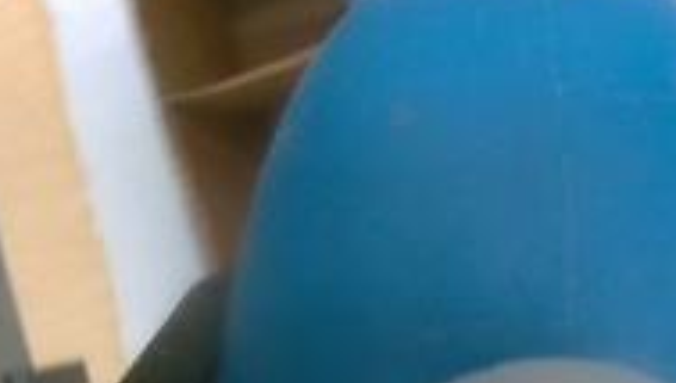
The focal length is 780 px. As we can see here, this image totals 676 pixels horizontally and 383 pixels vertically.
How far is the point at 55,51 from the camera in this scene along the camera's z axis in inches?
22.17

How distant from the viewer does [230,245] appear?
38.6cm

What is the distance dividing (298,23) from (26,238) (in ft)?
0.826

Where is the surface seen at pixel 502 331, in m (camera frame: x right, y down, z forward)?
(0.015, 0.012, 0.067)

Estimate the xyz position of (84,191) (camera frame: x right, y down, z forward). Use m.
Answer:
(-0.176, 0.002, 0.563)

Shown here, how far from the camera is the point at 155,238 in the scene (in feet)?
1.793

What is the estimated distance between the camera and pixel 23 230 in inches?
22.65

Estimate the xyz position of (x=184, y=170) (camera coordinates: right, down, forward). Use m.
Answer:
(-0.069, -0.009, 0.362)

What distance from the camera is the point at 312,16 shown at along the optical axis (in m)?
0.504

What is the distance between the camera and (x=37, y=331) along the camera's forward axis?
577 mm

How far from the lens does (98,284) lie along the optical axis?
22.19 inches

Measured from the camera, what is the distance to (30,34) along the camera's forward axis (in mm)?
567

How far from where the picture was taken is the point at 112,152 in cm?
55.1
